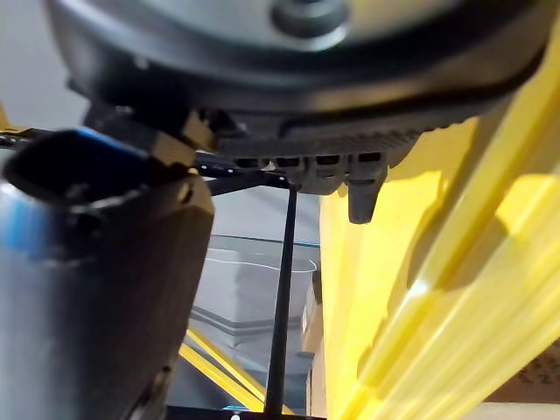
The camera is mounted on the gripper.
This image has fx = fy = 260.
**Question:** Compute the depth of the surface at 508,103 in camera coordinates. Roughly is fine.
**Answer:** 75 millimetres

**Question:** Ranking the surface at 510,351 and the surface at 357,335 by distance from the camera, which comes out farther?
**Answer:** the surface at 357,335

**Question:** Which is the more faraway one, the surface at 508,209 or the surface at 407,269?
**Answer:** the surface at 407,269

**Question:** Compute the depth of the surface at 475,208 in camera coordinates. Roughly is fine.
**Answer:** 88 millimetres

